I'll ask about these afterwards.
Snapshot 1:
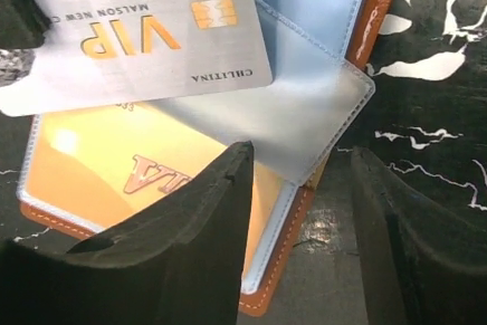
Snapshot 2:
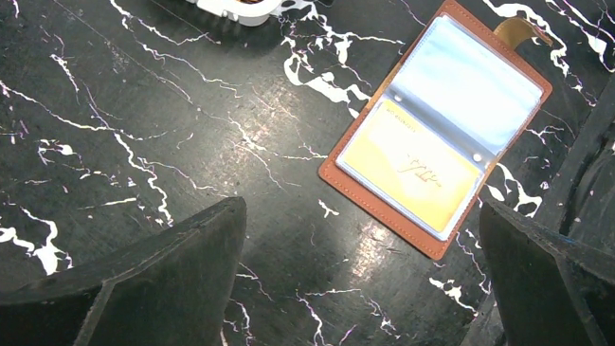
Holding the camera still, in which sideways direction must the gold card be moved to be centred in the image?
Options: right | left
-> left
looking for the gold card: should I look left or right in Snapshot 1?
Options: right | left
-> left
